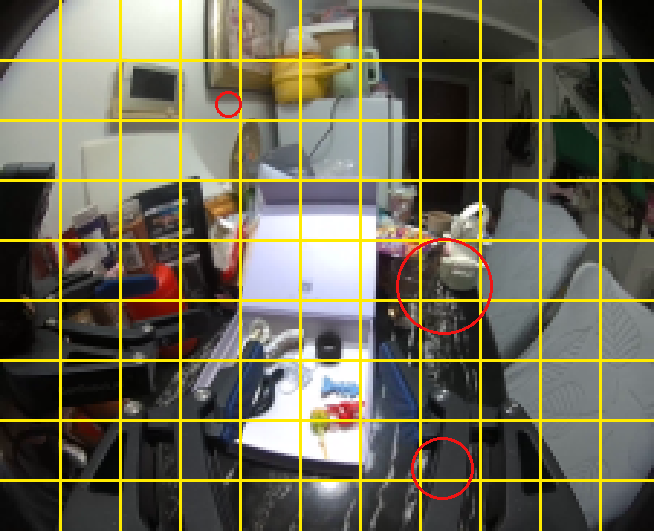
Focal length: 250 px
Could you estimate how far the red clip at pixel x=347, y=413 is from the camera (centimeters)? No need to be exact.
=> Depth: 28 cm.
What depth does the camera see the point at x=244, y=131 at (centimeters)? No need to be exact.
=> Estimated at 56 cm.
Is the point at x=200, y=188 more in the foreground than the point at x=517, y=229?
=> Yes.
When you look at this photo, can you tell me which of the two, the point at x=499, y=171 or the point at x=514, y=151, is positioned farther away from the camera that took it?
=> My answer is the point at x=499, y=171.
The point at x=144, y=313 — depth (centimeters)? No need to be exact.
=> Looks like 31 cm.
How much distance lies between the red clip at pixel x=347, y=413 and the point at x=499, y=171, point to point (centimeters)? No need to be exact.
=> Roughly 309 cm.
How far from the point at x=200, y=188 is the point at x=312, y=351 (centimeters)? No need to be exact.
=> The distance is about 34 cm.
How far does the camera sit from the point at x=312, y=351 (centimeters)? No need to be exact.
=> 39 cm.
